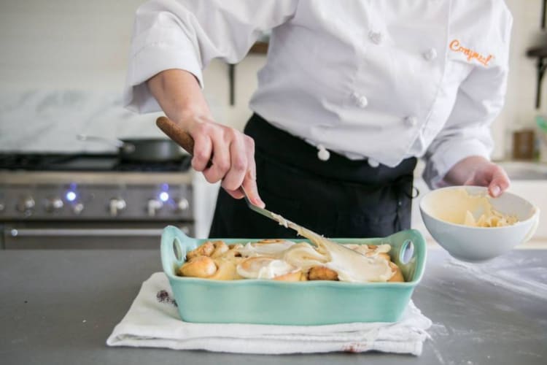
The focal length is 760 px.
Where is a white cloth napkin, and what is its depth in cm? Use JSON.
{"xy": [257, 338], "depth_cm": 97.3}
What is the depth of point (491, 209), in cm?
132.0
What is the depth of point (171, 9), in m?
1.201
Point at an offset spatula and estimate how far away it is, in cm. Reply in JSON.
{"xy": [277, 217], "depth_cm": 109.1}
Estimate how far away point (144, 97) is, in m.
1.274
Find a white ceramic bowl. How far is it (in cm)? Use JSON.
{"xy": [478, 236], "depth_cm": 116.6}
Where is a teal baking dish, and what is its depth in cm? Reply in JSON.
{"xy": [292, 293], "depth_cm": 97.4}
